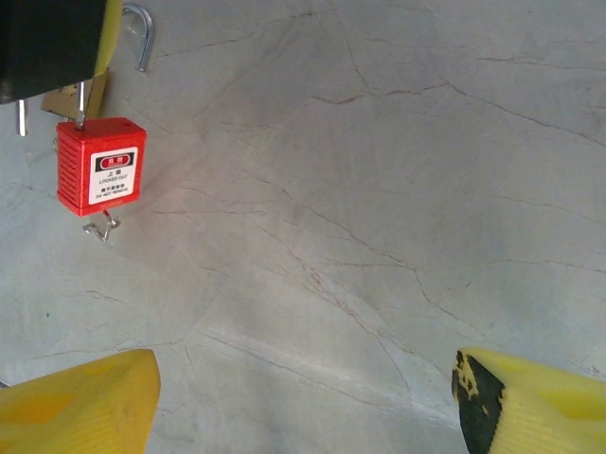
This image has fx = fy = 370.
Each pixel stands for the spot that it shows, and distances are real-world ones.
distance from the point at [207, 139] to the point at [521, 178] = 16.3 centimeters
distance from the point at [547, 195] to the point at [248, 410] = 18.0 centimeters
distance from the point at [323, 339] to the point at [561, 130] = 14.1 centimeters
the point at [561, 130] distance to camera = 15.2 centimeters
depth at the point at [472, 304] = 16.3 centimeters
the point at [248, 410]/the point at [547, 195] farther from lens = the point at [248, 410]
